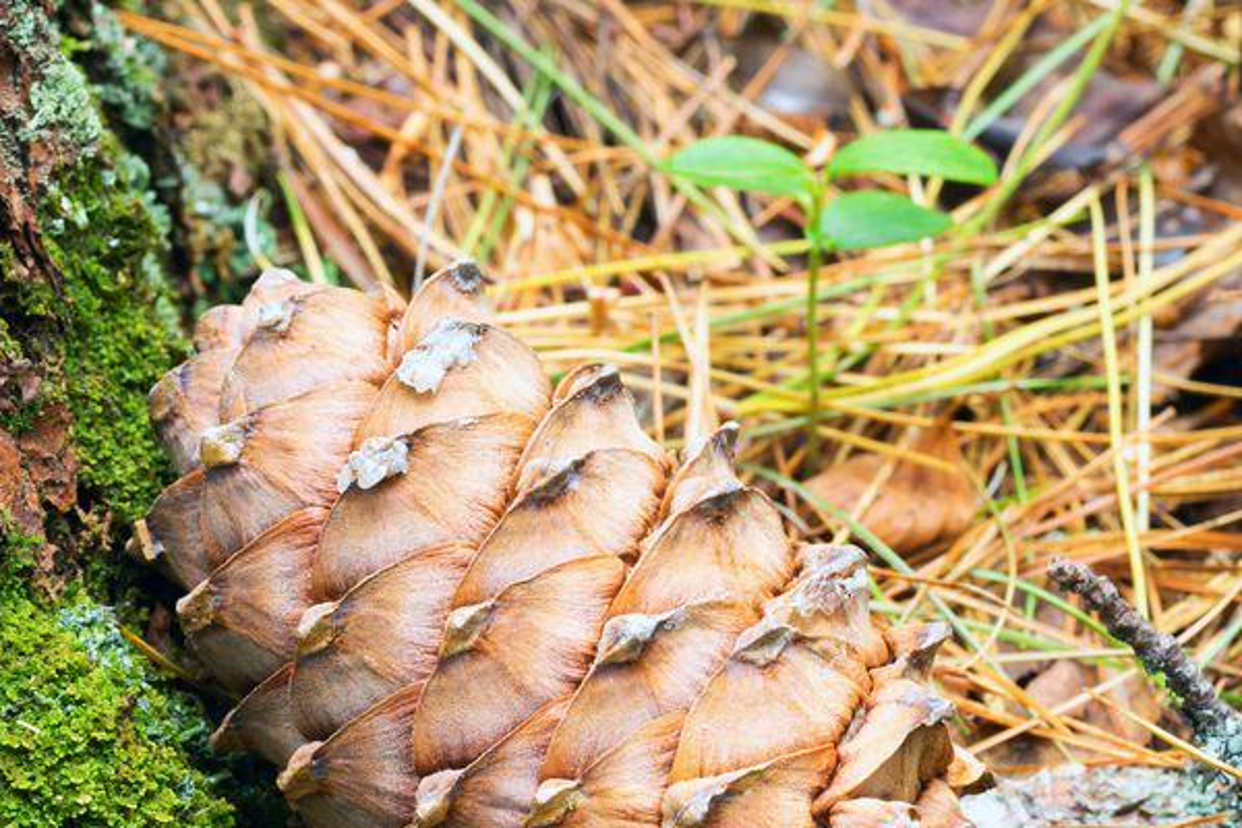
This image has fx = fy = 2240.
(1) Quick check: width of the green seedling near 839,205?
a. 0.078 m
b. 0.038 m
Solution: b
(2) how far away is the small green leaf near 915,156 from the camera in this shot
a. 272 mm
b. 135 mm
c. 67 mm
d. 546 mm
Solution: a
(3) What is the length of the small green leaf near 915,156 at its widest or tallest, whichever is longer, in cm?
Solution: 1.9 cm.
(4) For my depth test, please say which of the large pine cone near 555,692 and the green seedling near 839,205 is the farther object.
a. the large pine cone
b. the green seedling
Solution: b
